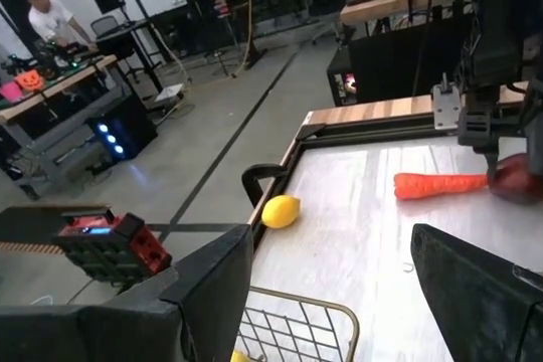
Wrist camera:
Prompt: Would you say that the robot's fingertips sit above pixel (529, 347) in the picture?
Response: Yes

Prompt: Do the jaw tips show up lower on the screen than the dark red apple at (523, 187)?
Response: Yes

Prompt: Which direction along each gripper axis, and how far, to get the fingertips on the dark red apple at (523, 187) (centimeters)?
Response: 27.3 cm to the right, 9.0 cm down, 29.3 cm forward

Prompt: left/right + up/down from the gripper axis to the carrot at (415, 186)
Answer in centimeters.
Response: 16.4 cm to the right, 11.9 cm down

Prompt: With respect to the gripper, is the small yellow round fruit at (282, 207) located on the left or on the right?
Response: Left

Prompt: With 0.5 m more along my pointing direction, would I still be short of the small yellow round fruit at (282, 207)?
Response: No

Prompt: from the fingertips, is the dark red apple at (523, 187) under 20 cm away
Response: No

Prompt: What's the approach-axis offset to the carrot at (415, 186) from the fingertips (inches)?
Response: Approx. 14.7 in

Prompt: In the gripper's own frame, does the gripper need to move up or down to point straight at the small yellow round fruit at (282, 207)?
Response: Down

